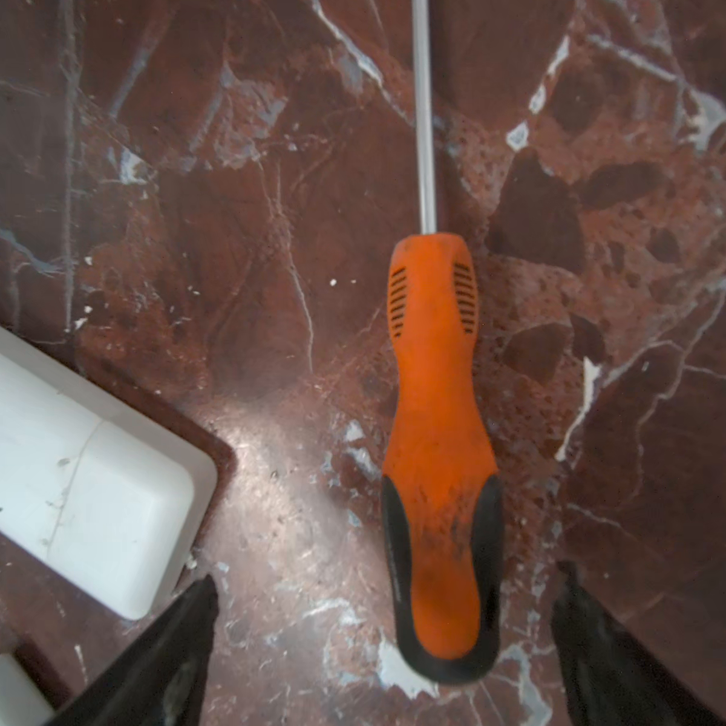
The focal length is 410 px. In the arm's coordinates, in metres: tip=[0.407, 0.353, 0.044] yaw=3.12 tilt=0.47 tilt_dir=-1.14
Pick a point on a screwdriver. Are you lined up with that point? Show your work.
Screwdriver: pixel (439, 472)
Going straight down, the gripper lands at: (380, 582)
Gap right in the picture ≈ 0.014 m
Gap up in the picture ≈ 0.027 m
Picture right, in the arm's axes = (cos(yaw), sin(yaw)) = (cos(3.12), sin(3.12)) = (-1.000, 0.022)
Picture up, in the arm's axes = (-sin(yaw), cos(yaw)) = (-0.022, -1.000)
Move = gap right × picture right + gap up × picture up = 0.014 × (-1.000, 0.022) + 0.027 × (-0.022, -1.000) = (-0.015, -0.027) m
Target = tip + move = (0.407, 0.353) + (-0.015, -0.027) = (0.392, 0.326) m
Distance to move = √((-0.015)² + (-0.027)²) = 0.031 m
Lined up (within 0.02 m)? 0.031 ≥ 0.02, so no
